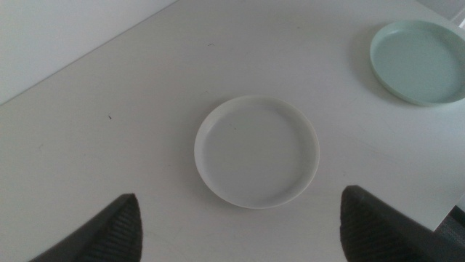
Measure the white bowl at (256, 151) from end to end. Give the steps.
Physical span ≈ 19.0 cm
Opposite edges: (194, 152), (319, 152)
Span in pixels = 319 − 194 = 125 px
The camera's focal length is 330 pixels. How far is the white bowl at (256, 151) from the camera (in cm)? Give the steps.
Depth = focal length × physical span / span in pixels = 330 × 19.0 / 125 = 50.2 cm
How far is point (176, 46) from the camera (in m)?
0.647
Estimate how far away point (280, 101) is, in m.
0.547
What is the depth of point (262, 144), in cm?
52.2
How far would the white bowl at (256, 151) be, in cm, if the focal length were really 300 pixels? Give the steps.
Depth = focal length × physical span / span in pixels = 300 × 19.0 / 125 = 45.6 cm
